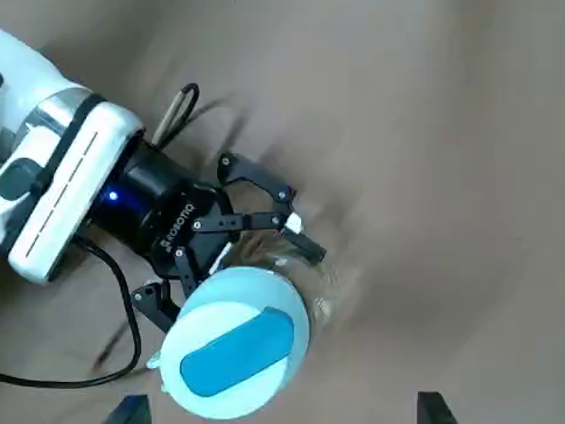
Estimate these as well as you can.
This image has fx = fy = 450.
For this image, determine the depth of the lid near (236, 342).
a) 40.0cm
b) 9.6cm
c) 4.7cm
d) 19.6cm
d
Are the camera and the point at (18, 147) more than 17cm apart?
a) Yes
b) No
a
Tell me the distance between the camera and the point at (82, 279).
a) 86.1cm
b) 43.3cm
c) 21.8cm
b
What depth does the camera see the point at (560, 127) at?
a) 16.8cm
b) 36.9cm
b
Estimate the extra distance from the camera to the point at (23, 340) compared with the point at (30, 82).
a) 9.3cm
b) 16.7cm
a
